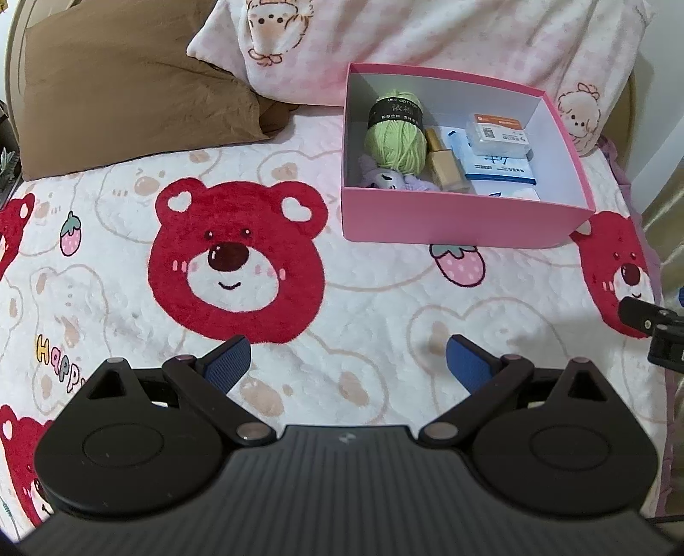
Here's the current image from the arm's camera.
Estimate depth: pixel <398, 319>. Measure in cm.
34.2 centimetres

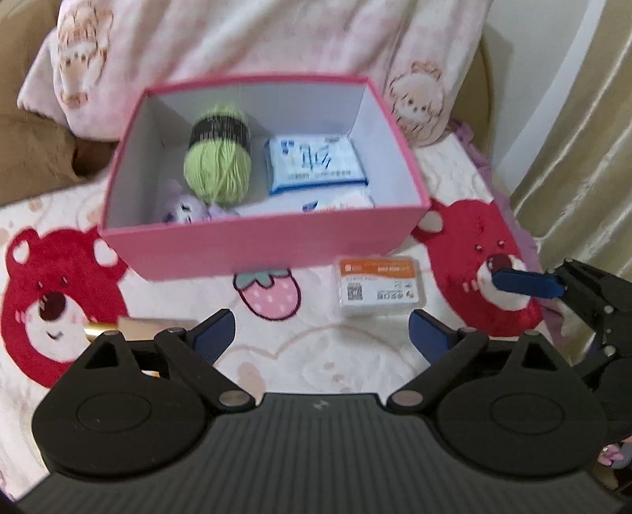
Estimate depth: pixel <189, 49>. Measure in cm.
27.8 centimetres

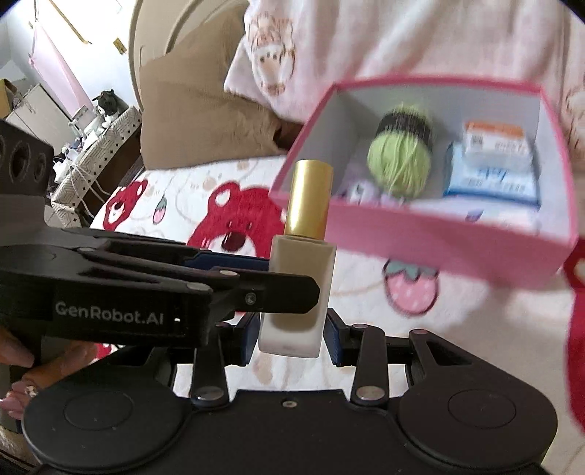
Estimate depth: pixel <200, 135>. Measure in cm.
54.8 centimetres

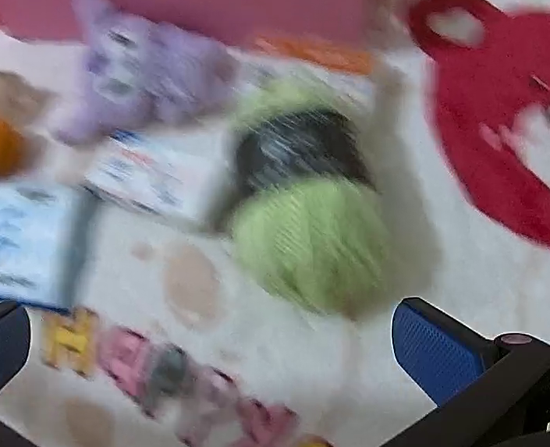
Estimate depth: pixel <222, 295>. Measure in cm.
29.8 centimetres

